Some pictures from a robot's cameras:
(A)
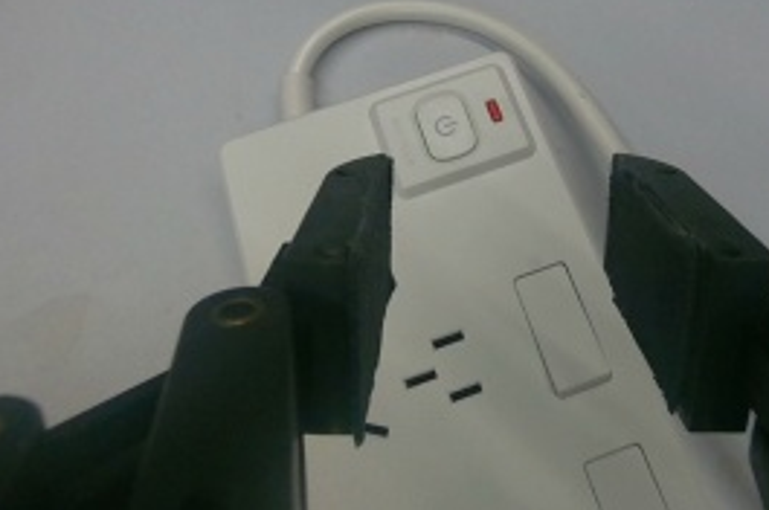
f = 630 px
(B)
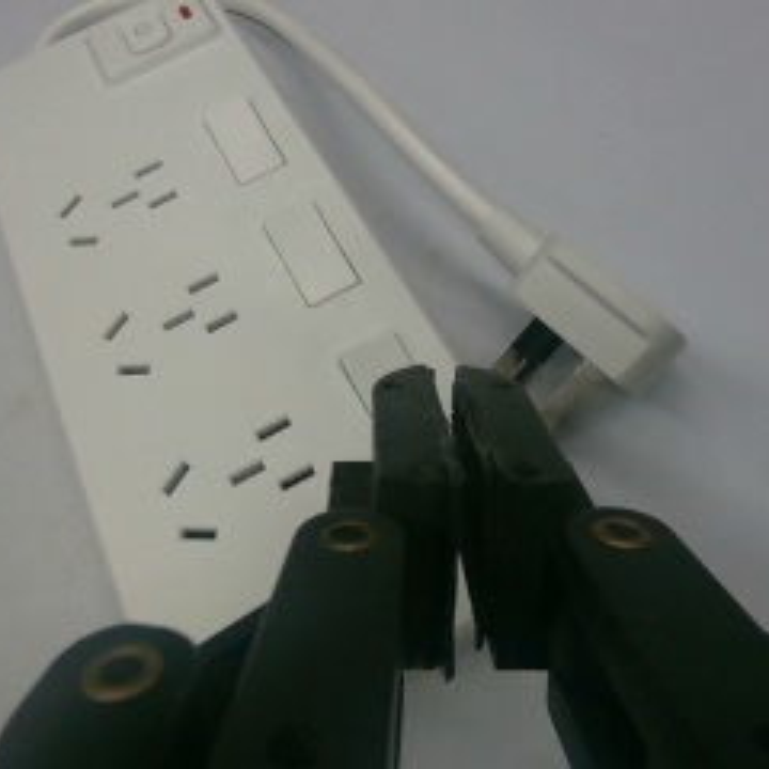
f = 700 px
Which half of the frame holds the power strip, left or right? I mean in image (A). right
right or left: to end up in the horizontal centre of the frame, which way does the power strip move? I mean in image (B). right
